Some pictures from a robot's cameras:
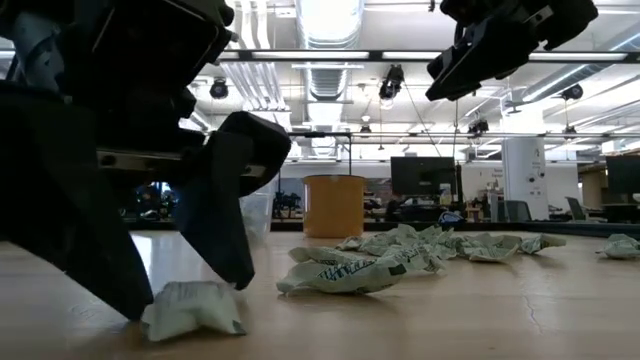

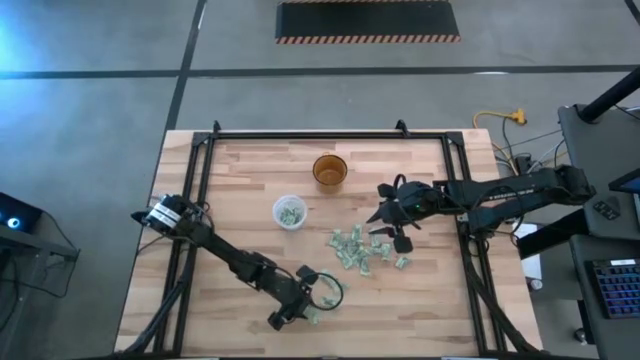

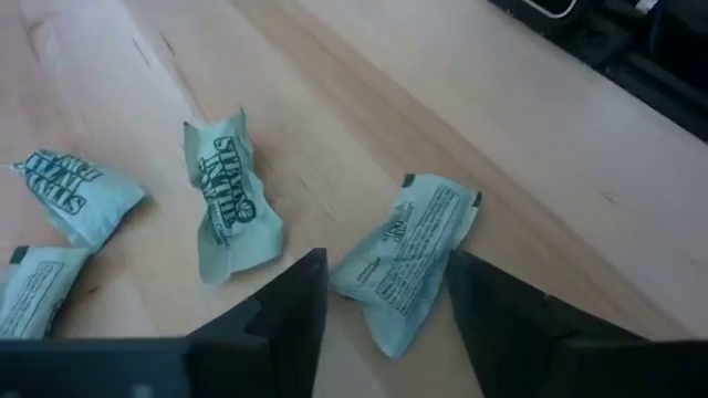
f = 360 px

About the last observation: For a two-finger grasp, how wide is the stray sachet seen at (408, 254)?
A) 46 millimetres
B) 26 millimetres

B) 26 millimetres

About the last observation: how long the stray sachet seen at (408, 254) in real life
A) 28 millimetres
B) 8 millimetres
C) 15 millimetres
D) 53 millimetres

D) 53 millimetres

